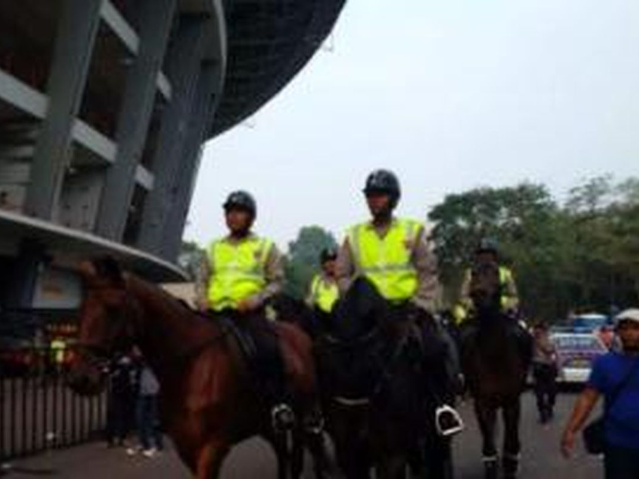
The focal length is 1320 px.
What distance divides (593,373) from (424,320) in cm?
139

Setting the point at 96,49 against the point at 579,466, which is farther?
the point at 96,49

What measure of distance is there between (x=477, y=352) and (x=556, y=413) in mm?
14902

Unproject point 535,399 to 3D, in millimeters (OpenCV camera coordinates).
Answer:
(5298, 3937, 32338)

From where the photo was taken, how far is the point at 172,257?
2316 inches

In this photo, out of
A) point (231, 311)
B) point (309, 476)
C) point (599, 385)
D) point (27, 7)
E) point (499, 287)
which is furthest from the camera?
point (27, 7)

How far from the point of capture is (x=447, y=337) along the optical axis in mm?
10306

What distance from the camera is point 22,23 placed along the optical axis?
3994cm

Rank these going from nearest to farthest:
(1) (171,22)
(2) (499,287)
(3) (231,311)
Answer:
(3) (231,311)
(2) (499,287)
(1) (171,22)

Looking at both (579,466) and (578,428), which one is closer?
(578,428)

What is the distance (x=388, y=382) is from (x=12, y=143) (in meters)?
30.4

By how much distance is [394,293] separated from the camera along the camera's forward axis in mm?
9614

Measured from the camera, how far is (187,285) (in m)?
58.3

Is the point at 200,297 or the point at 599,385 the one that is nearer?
the point at 599,385

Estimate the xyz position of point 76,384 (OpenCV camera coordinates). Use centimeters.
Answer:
(-160, 95, 869)

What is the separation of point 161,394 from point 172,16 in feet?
121

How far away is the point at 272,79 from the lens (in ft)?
246

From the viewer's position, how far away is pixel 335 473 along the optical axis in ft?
41.6

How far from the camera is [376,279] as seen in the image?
962cm

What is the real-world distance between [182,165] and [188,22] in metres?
6.78

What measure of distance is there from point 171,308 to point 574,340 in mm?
28760

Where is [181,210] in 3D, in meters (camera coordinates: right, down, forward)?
(-6.14, -1.29, 58.48)

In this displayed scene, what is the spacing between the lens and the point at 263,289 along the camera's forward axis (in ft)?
35.1
